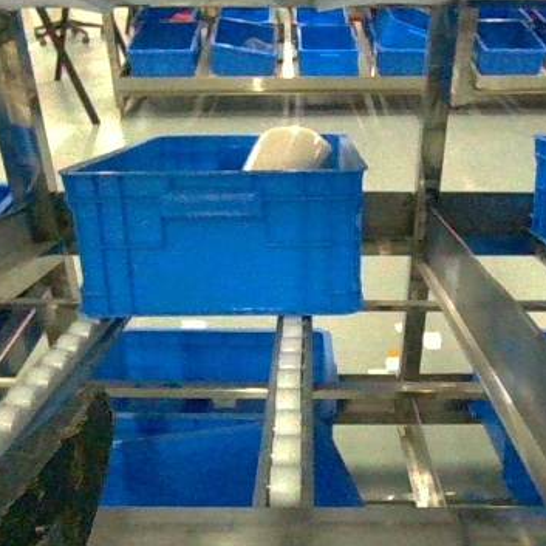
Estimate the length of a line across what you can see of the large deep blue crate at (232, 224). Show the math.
Physical span ≈ 29.9 cm
Edges: (77, 227), (361, 223)
Span in pixels = √((361 - 77)² + (227 - 223)²) = 284 px
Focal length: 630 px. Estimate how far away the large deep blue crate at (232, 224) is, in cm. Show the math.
Distance = focal length × physical span / span in pixels = 630 × 29.9 / 284 = 66.3 cm
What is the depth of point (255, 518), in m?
0.410
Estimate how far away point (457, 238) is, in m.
0.841
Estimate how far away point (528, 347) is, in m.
0.561
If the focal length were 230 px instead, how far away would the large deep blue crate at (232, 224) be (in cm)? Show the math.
Distance = focal length × physical span / span in pixels = 230 × 29.9 / 284 = 24.2 cm
